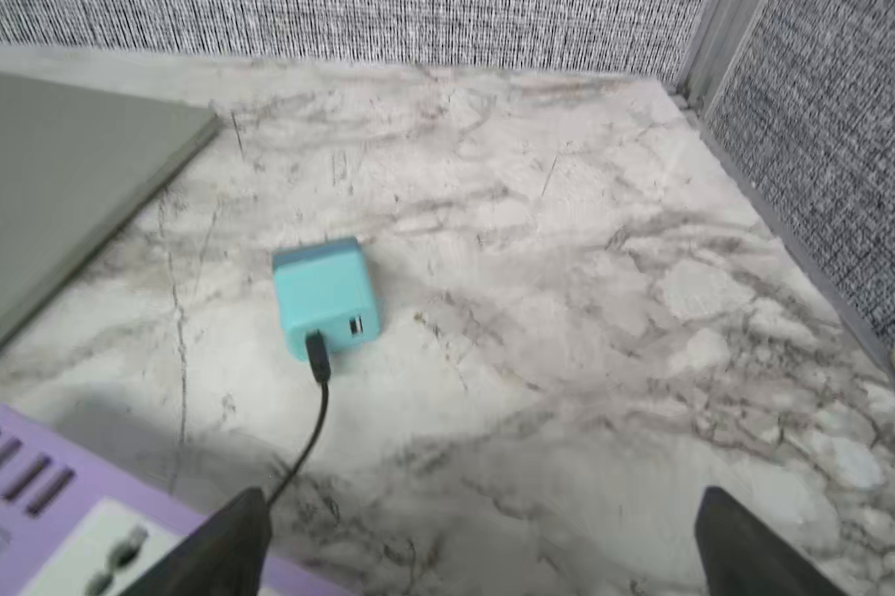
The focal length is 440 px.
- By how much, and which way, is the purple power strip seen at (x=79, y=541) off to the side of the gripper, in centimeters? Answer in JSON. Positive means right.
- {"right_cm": -11.6}
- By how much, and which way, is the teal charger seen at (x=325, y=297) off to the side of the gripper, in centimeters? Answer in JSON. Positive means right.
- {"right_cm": -7.1}
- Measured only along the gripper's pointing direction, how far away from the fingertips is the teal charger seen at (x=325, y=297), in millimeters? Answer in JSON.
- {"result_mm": 100}
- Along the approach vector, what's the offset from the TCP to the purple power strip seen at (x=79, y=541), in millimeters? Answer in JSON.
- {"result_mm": 15}
